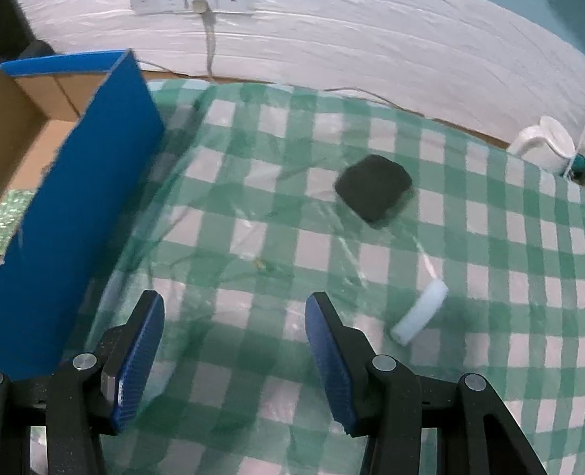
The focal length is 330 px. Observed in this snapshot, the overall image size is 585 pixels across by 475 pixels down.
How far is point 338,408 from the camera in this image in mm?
79

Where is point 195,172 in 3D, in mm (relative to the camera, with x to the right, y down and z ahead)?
(-91, -62, 296)

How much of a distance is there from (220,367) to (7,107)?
408 millimetres

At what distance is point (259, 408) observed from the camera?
0.232m

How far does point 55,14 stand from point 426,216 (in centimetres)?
115.8

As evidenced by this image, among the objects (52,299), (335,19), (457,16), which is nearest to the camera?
(52,299)

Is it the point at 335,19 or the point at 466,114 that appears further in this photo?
the point at 466,114

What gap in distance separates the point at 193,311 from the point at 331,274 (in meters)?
0.123

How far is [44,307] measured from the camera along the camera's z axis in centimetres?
19.5

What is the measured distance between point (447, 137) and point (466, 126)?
0.614 metres

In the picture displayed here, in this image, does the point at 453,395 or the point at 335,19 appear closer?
the point at 453,395

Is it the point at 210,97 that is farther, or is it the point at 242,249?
the point at 210,97

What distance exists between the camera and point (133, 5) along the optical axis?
64.8 cm

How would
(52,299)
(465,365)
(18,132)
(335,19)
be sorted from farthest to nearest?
(335,19) → (18,132) → (465,365) → (52,299)

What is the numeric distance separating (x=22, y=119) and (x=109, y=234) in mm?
246

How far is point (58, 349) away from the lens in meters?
0.220

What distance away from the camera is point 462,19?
1.759ft

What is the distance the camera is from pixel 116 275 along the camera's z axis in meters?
0.238

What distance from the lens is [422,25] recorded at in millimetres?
588

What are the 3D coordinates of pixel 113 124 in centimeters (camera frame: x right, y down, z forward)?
(-14.9, -9.5, 23.5)

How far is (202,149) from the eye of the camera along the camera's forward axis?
305mm

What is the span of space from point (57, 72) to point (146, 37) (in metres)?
0.658

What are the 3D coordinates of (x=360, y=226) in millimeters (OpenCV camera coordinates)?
(65, -10, 310)
